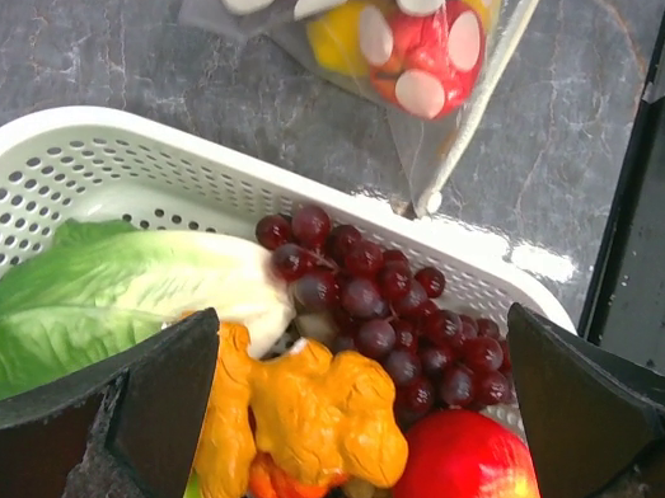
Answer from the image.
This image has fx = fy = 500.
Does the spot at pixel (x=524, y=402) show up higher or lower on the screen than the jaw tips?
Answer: Lower
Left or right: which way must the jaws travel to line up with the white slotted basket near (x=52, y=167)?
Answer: left
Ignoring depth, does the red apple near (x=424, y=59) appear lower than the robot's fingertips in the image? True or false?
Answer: False
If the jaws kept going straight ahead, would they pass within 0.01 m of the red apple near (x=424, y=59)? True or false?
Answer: False
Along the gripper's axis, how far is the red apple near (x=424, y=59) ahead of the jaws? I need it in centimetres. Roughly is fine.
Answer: 17
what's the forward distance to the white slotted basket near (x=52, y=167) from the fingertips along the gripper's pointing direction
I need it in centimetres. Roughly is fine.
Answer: 14
